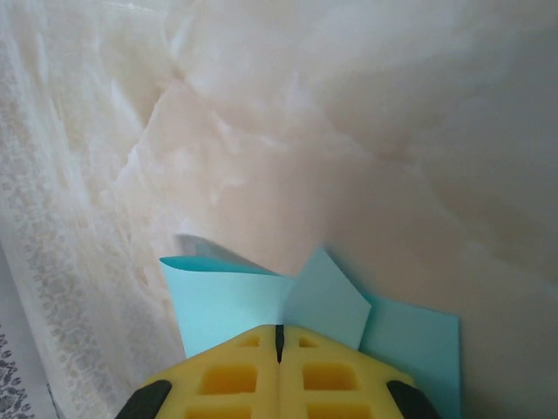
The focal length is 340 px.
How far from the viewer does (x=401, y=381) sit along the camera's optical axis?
6.4 centimetres

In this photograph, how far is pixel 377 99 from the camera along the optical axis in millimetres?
59

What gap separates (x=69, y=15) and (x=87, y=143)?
2.10 inches

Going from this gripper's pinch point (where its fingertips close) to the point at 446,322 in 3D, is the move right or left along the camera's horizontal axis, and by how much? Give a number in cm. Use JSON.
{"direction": "right", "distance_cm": 3.0}

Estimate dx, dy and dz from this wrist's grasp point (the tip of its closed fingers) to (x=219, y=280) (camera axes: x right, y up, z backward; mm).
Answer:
(-19, 15, -11)

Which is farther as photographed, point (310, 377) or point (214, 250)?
point (214, 250)

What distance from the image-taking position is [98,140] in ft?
0.497

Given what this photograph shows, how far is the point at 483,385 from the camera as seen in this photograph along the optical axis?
6.0cm

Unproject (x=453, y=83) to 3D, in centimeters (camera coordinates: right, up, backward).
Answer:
(2.6, 1.9, -5.0)

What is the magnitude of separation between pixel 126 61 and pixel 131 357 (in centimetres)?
17.3

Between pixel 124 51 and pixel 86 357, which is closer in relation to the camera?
pixel 124 51

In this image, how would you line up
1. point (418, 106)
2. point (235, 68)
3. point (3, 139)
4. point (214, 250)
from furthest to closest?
point (3, 139) > point (214, 250) > point (235, 68) > point (418, 106)

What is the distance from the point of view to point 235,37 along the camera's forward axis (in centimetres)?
7.8

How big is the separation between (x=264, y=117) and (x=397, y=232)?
1.53 inches

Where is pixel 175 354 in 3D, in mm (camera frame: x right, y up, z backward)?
(-48, -65, -157)

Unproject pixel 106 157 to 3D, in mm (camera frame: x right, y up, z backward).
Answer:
(-76, 25, -151)

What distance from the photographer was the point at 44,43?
166mm

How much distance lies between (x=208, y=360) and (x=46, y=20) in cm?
17.3

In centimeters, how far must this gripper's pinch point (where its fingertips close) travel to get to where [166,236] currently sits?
6.3

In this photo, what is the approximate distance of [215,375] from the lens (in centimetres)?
7.1

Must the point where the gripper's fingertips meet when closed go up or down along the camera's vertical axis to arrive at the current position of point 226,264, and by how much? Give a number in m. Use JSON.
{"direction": "up", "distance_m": 0.020}

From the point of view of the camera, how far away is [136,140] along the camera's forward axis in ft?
0.414

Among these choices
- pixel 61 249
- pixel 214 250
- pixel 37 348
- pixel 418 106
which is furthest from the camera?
pixel 37 348

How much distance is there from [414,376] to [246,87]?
7.3 cm

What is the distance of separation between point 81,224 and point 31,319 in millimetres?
480

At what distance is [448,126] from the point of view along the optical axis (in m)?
0.053
